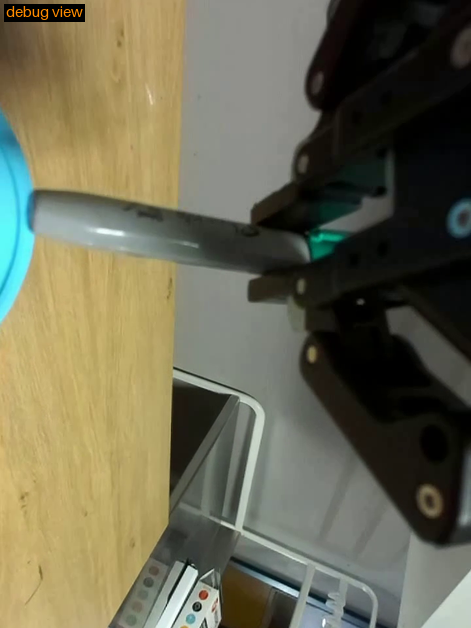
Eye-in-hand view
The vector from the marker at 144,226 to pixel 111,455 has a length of 42.3 centimetres.
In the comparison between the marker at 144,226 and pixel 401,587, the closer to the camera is the marker at 144,226.
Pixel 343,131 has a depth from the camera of 10.5 centimetres.
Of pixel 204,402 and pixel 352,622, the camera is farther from pixel 352,622.
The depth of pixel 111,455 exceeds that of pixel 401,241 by 41.8 centimetres.
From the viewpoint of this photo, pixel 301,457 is 115.3 centimetres away.
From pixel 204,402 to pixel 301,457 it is 28.3 centimetres.
